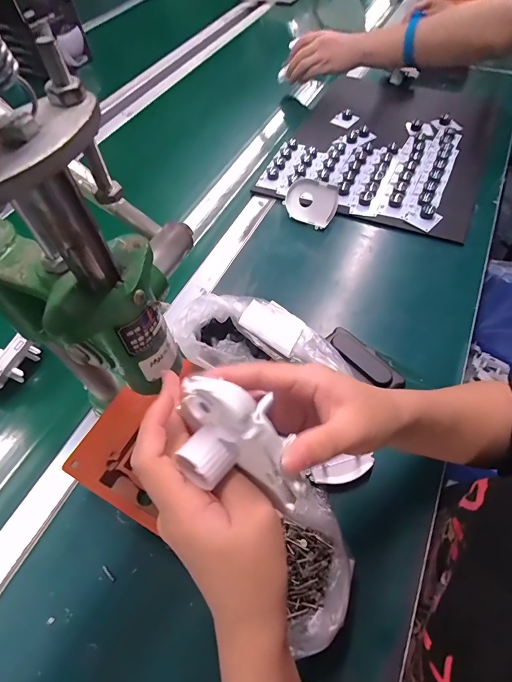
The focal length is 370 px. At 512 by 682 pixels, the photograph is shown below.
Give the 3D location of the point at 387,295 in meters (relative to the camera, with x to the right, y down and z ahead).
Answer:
(0.187, -0.065, 0.526)

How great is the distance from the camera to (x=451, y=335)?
1.597 ft

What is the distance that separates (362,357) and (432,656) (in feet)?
0.888

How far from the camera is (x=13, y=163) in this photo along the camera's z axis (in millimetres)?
125

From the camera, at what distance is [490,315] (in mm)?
759

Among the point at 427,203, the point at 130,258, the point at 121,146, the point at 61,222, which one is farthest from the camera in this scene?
the point at 121,146

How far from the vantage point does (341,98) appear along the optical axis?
965 millimetres

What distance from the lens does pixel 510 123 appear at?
75.9 centimetres

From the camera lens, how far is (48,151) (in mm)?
130

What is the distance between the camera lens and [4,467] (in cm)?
42.2

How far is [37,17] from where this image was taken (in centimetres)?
85.8

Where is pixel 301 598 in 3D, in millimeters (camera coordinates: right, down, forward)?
(34, 193, 275)

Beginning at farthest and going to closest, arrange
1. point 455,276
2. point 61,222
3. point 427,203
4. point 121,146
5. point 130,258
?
point 121,146 → point 427,203 → point 455,276 → point 130,258 → point 61,222

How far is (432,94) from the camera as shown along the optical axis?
0.788 meters

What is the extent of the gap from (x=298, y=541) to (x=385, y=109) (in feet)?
3.347

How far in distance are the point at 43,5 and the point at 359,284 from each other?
1.006 meters

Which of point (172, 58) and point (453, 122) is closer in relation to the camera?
point (453, 122)

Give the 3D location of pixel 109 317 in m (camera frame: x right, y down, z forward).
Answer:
(-0.079, -0.013, 0.198)

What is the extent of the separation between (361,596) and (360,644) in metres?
0.033

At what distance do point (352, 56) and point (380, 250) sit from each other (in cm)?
42.7

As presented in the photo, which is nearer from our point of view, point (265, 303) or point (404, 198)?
point (265, 303)

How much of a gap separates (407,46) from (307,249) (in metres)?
0.492
